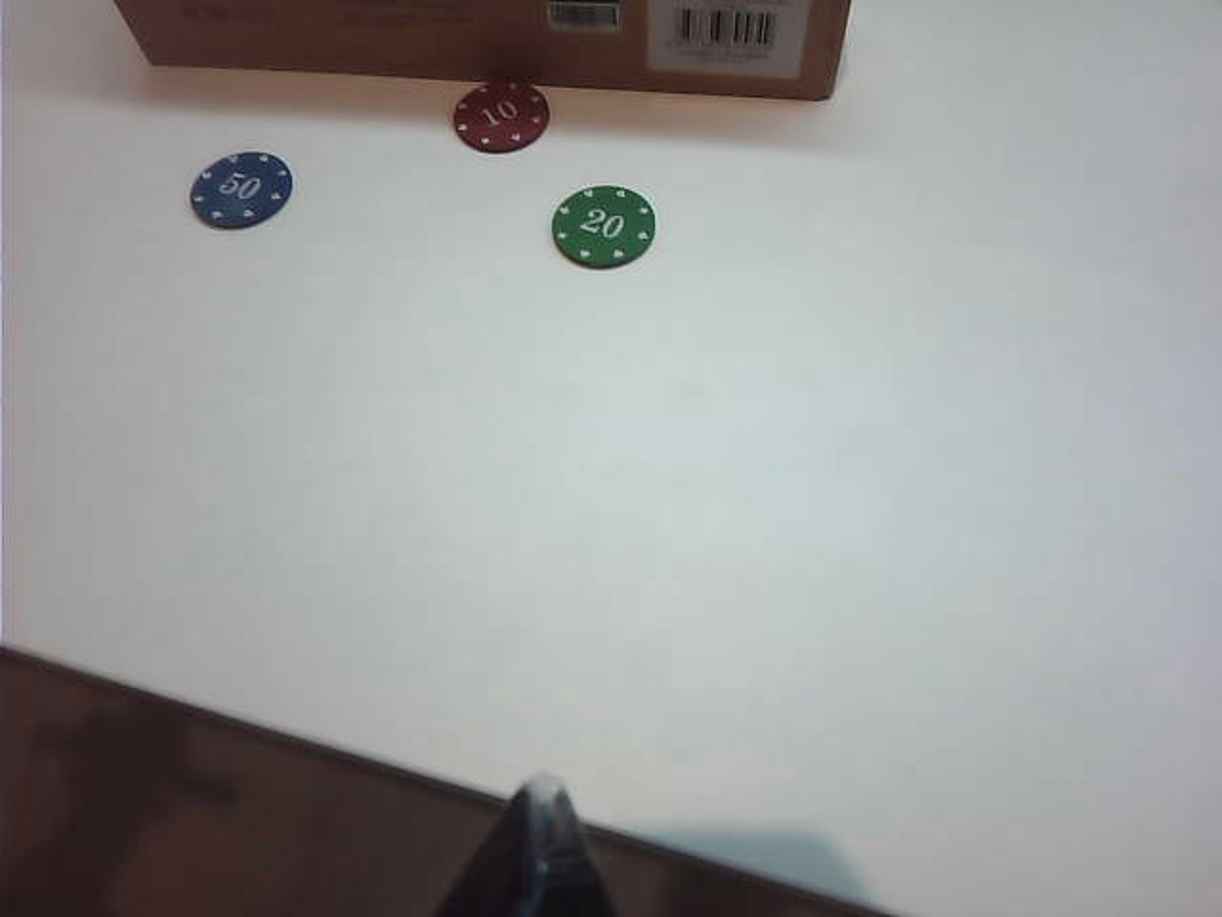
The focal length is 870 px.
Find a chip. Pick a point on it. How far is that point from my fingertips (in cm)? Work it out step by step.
Where the fingertips would meet: pixel (540, 794), depth ≈ 9.6 cm
Chip: pixel (604, 224), depth ≈ 32.4 cm
Ahead = object depth - fingertip depth = 32.4 - 9.6 = 22.8 cm
Right of the fingertips ≈ 0.2 cm
Down from the fingertips ≈ -12.3 cm
Distance = √(ahead² + right² + down²) = √(22.8² + 0.2² + (-12.3)²) = 25.9 cm
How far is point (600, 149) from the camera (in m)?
0.345
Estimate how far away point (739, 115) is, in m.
0.351
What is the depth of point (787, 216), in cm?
32.4
